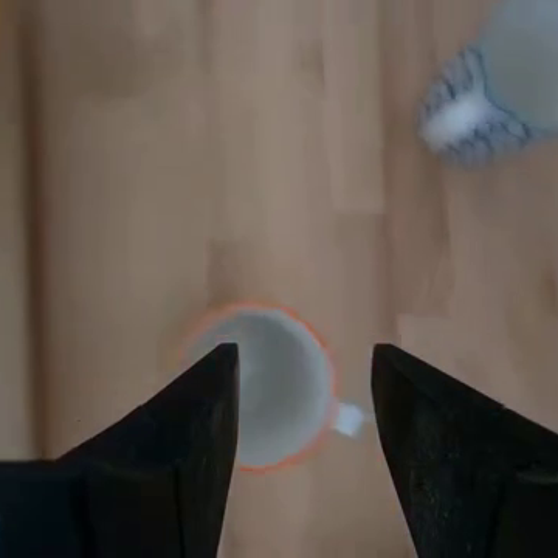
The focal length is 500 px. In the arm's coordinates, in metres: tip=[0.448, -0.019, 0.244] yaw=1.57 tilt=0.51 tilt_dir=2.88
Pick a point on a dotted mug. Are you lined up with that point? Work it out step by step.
Dotted mug: pixel (258, 386)
Spot straight below the gripper: (234, 362)
Gap right in the image ~ 0.010 m
Gap up in the image ~ -0.014 m
Image right, in the arm's axes = (cos(yaw), sin(yaw)) = (cos(1.57), sin(1.57)) = (0.001, 1.000)
Image up, in the arm's axes = (-sin(yaw), cos(yaw)) = (-1.000, 0.001)
Move = gap right * image right + gap up * image up = 0.010 * (0.001, 1.000) + (-0.014) * (-1.000, 0.001) = (0.014, 0.010) m
Target = tip + move = (0.448, -0.019) + (0.014, 0.010) = (0.462, -0.009) m
Distance to move = sqrt(0.014**2 + 0.010**2) = 0.017 m
Lined up (within 0.02 m)? 0.017 < 0.02, so yes
